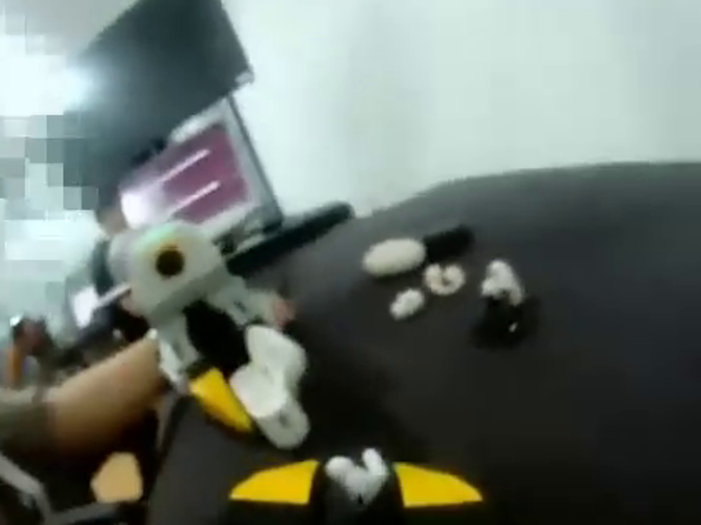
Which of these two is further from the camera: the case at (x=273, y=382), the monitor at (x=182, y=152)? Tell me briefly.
It would be the monitor.
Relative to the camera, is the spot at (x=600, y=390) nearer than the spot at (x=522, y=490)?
no
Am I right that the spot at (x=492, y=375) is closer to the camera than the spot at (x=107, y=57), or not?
yes
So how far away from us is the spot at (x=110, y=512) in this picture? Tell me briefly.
I'd estimate 0.325 m.
